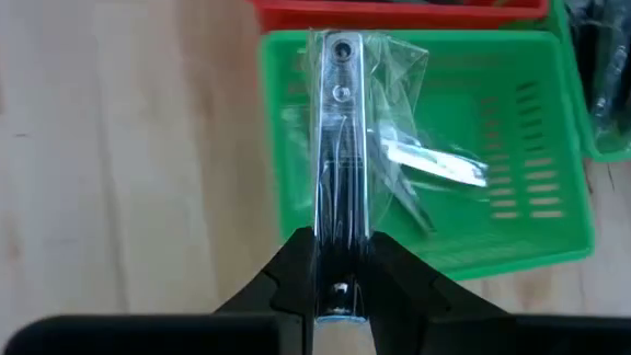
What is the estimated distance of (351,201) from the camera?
96mm

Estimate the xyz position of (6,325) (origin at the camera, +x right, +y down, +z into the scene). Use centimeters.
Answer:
(-14.4, 6.9, 15.9)

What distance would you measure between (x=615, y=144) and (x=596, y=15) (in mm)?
68

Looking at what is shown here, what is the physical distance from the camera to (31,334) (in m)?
0.034

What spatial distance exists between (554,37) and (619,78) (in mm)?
37

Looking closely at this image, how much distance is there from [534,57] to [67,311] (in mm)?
269

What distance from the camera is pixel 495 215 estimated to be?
8.77 inches

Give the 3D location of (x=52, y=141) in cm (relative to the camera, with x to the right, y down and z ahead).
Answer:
(-13.2, -1.8, 17.3)

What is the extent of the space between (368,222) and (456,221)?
0.146m

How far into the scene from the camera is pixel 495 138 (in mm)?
221

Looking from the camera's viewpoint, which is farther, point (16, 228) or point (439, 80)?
point (439, 80)

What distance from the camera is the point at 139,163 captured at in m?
0.182

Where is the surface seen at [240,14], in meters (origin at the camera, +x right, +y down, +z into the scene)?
(-0.044, -0.094, 0.205)

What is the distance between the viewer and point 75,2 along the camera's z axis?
7.21 inches

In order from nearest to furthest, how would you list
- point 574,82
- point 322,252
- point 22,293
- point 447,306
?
point 447,306 < point 322,252 < point 22,293 < point 574,82

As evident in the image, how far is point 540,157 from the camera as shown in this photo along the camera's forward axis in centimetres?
19.9

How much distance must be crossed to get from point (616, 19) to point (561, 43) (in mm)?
27

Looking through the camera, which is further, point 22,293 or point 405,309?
point 22,293

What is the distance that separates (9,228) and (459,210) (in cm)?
24.3

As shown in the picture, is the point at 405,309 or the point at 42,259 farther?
the point at 42,259

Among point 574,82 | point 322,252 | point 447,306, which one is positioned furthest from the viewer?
point 574,82

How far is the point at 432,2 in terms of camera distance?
0.648ft

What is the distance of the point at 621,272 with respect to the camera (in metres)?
0.253
